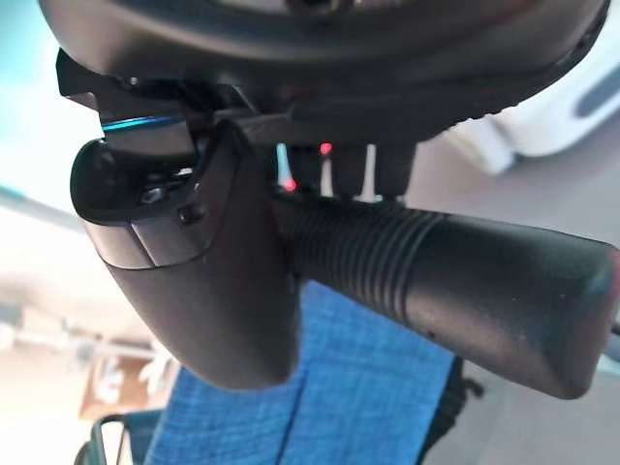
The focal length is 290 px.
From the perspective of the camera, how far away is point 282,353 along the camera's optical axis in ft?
0.301

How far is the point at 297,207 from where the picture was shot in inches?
3.66

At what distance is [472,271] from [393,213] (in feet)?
0.081

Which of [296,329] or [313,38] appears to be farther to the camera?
[296,329]

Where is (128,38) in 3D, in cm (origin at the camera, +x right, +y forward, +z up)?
(-2.6, 4.2, 2.9)

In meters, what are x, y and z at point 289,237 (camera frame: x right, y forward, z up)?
(-0.006, 0.088, 0.001)

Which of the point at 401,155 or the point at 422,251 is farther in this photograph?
the point at 401,155

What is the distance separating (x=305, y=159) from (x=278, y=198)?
2.7 cm

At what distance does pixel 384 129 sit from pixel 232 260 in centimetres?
4.7

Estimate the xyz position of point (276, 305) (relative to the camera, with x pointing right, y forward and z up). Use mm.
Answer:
(-9, 83, -18)

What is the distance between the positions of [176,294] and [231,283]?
0.039 ft

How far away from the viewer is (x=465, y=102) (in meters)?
0.057

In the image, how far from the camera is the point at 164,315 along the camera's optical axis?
7.0cm

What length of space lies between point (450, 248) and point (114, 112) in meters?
0.073

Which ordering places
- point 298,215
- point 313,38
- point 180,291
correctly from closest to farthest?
point 313,38 < point 180,291 < point 298,215

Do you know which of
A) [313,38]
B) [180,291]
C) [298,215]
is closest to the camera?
[313,38]

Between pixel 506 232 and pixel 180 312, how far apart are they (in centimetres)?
7.6

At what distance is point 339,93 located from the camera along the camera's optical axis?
0.055m

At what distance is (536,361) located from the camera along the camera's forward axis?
0.053 metres

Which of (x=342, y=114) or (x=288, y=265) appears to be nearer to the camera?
(x=342, y=114)

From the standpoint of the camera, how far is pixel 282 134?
0.076 m

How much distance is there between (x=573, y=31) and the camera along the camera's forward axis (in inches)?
1.83

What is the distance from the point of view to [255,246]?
2.79 inches
